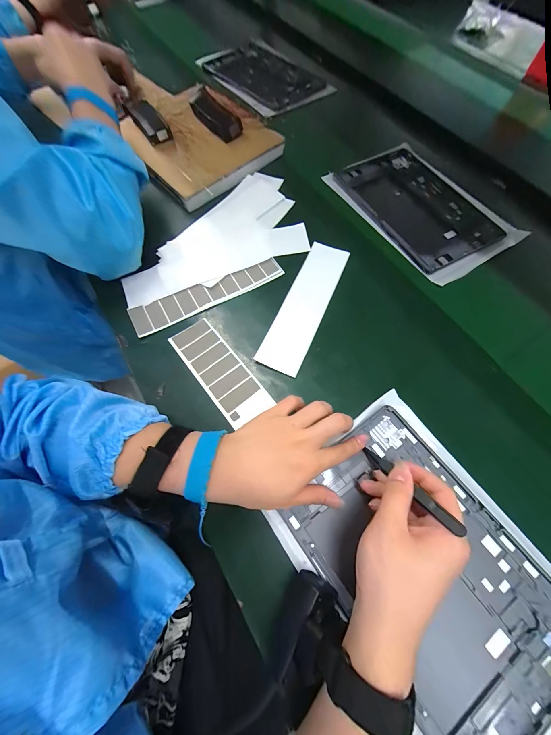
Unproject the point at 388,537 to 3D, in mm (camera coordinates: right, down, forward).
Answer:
(84, 126, 196)

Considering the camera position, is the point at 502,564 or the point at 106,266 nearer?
the point at 502,564

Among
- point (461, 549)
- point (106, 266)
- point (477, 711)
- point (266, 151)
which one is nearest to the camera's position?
point (461, 549)

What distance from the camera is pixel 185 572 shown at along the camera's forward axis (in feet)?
0.973

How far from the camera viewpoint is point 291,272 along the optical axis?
388 mm

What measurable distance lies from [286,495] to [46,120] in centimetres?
94.3

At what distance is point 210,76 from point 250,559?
963mm

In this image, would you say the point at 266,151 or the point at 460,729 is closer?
the point at 460,729

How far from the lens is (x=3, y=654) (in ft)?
0.468

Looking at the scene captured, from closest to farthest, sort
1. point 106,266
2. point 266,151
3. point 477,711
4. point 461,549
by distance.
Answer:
point 461,549 → point 477,711 → point 106,266 → point 266,151

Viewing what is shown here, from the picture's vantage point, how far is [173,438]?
235 mm

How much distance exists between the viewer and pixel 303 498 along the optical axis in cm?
24.8

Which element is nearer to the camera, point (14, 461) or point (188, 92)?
point (14, 461)

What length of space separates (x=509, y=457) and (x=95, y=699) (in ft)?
1.342

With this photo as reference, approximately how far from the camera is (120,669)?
0.189m

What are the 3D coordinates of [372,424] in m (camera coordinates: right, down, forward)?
(0.109, 0.064, 0.298)

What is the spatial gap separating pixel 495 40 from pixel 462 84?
0.253 meters

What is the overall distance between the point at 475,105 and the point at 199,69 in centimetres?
71.2

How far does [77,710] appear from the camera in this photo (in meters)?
0.161

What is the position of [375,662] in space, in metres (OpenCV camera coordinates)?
(0.065, 0.191, 0.171)

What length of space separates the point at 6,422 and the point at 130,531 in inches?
6.29

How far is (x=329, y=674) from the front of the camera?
184mm

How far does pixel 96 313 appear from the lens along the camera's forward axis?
0.530m
